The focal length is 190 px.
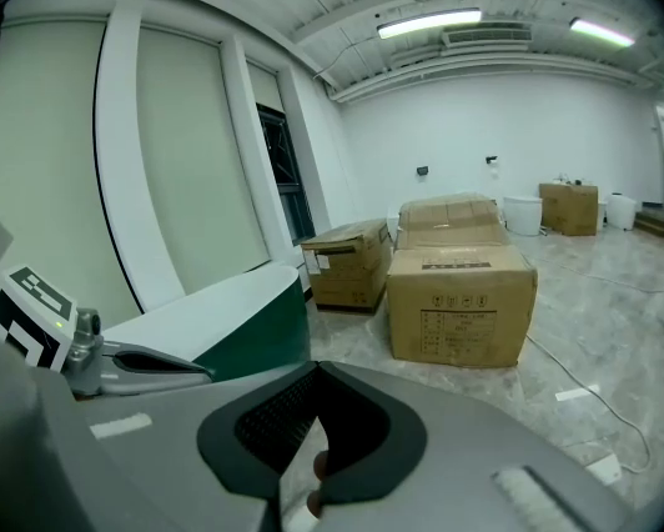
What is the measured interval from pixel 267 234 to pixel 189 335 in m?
0.942

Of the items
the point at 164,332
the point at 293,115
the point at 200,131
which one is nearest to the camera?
the point at 164,332

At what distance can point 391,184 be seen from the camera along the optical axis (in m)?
2.792

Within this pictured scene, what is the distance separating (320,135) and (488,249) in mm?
2128

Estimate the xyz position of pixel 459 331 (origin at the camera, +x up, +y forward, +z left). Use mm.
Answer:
(-243, 625, -488)

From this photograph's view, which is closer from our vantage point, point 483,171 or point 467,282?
point 467,282

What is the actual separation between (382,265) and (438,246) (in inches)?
21.59

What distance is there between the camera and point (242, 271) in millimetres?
1243

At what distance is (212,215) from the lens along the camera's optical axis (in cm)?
105.8

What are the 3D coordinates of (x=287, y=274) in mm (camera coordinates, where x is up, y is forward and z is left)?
(-37, 849, 203)

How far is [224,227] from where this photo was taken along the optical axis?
1.129 m

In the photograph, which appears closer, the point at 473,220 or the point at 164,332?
the point at 164,332

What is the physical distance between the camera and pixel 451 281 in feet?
1.930

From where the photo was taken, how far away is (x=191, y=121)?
34.69 inches

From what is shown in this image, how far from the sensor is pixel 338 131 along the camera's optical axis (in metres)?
2.467

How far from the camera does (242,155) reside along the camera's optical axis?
123.7cm

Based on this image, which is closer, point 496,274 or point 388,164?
point 496,274

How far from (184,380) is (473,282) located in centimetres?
73.9

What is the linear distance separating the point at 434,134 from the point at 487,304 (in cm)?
286.1

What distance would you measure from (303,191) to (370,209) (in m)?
1.371

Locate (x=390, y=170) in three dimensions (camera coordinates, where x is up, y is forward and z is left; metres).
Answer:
(1.475, 2.722, -0.903)

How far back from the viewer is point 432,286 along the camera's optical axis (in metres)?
0.625

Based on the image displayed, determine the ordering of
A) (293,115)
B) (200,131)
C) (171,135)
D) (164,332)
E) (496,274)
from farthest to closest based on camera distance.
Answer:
1. (293,115)
2. (200,131)
3. (171,135)
4. (164,332)
5. (496,274)
